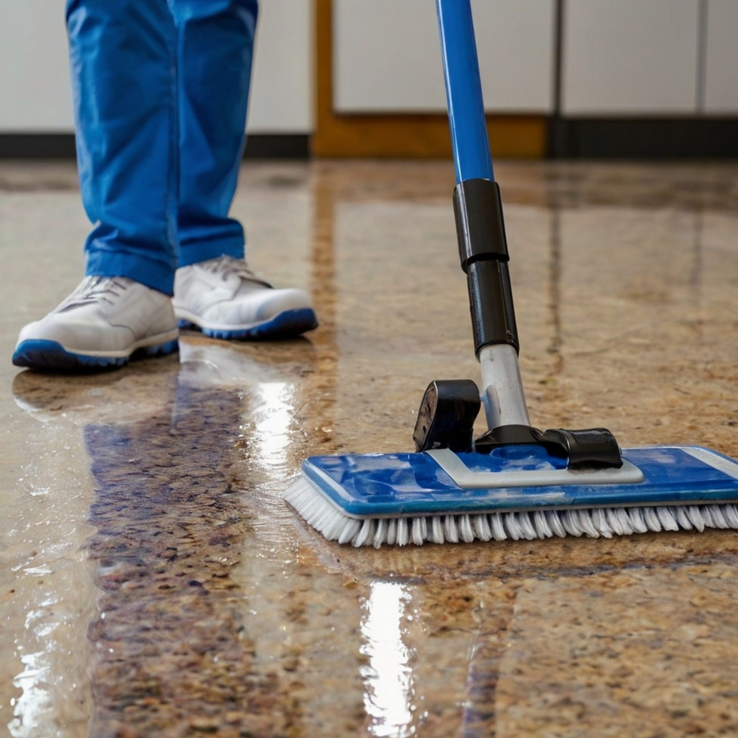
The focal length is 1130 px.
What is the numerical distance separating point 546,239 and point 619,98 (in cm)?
224

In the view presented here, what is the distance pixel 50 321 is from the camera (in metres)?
1.13

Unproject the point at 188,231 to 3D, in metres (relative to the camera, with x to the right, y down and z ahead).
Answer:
(-0.23, -0.17, 1.42)

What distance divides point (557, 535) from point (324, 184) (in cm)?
266

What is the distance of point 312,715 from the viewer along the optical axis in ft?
1.62

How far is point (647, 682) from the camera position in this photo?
520 millimetres

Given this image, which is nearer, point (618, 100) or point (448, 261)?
point (448, 261)

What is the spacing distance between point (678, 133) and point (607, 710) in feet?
13.2

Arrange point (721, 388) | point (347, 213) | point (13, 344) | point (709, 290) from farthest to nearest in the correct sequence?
point (347, 213) → point (709, 290) → point (13, 344) → point (721, 388)

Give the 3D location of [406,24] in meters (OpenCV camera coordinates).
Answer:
(0.14, -1.26, 4.11)

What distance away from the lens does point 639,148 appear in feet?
14.0

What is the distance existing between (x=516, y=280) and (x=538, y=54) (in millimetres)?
2658

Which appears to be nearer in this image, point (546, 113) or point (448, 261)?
point (448, 261)

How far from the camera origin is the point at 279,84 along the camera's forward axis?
4124 mm

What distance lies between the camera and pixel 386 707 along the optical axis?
0.50 meters

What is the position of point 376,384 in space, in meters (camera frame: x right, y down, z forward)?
(0.01, 0.01, 1.09)

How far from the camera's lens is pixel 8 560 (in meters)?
0.66

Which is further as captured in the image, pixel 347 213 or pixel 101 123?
pixel 347 213

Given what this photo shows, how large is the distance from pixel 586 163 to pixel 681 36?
0.57 m

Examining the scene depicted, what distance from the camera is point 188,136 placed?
54.9 inches

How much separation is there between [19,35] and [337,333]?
10.5 feet

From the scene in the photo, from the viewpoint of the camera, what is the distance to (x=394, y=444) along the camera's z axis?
0.89m

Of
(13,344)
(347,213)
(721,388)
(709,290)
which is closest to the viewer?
(721,388)
